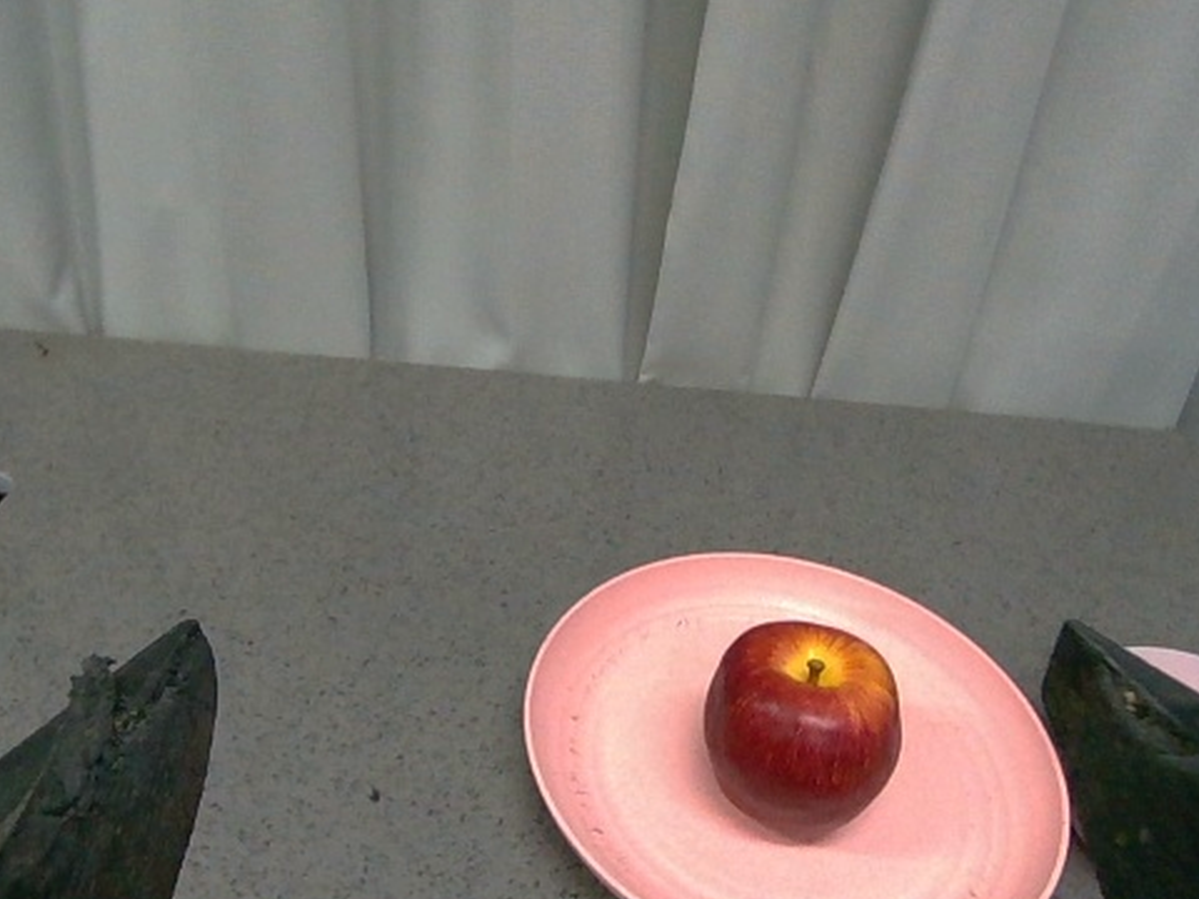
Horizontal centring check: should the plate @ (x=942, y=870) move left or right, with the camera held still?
left

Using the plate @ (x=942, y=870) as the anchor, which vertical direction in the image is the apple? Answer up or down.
up

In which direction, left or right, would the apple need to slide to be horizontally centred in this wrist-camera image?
left

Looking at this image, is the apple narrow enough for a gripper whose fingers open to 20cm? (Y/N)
Y.

